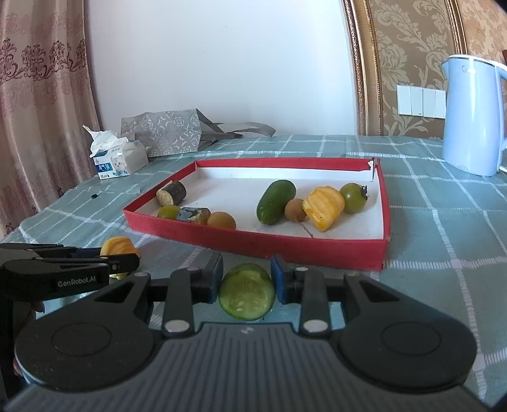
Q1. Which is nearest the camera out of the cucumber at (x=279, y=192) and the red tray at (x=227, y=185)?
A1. cucumber

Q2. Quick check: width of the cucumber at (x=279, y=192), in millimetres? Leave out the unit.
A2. 30

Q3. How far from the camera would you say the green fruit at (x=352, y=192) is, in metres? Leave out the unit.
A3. 0.242

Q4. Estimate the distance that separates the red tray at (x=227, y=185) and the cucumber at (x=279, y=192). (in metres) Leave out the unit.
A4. 0.129

